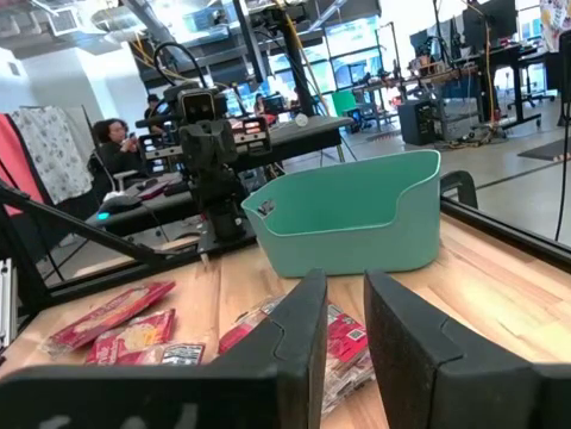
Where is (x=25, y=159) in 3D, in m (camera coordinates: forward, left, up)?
(3.912, 2.520, 0.539)

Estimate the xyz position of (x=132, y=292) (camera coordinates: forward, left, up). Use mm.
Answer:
(629, 242, -124)

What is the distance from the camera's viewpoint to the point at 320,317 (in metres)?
0.079

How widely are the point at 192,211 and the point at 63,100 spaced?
4.654 metres

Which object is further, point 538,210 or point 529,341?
point 538,210

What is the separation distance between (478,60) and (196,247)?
4.010m

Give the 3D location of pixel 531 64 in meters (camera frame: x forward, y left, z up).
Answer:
(3.909, -2.616, 1.592)

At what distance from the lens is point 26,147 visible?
3960mm

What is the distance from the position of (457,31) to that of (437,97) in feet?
2.276

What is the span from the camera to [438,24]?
13.469ft

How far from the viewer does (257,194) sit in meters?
0.601

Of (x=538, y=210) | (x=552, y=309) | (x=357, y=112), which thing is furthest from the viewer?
(x=357, y=112)

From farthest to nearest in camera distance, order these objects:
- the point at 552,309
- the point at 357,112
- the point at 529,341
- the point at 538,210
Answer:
the point at 357,112 > the point at 538,210 > the point at 552,309 > the point at 529,341

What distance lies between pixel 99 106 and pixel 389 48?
12.401ft

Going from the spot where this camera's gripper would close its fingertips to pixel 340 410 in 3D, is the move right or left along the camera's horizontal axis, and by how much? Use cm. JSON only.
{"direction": "right", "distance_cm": 2.7}

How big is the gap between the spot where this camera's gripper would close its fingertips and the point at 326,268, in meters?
0.411

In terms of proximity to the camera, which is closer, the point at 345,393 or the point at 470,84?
the point at 345,393

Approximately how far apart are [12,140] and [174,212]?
3.678m

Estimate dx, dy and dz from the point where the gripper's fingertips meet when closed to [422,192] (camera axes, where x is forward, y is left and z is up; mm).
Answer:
(327, -141, 45)

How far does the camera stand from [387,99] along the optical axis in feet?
16.966

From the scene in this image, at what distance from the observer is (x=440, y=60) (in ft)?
13.811

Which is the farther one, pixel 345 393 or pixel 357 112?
pixel 357 112

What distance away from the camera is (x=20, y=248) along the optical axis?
69.1 centimetres

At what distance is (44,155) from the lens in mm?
4086

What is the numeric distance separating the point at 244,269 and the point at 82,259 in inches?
131.67

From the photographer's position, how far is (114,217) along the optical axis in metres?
1.014

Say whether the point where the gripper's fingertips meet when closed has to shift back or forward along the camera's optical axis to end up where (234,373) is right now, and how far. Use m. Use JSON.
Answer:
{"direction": "back", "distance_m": 0.073}
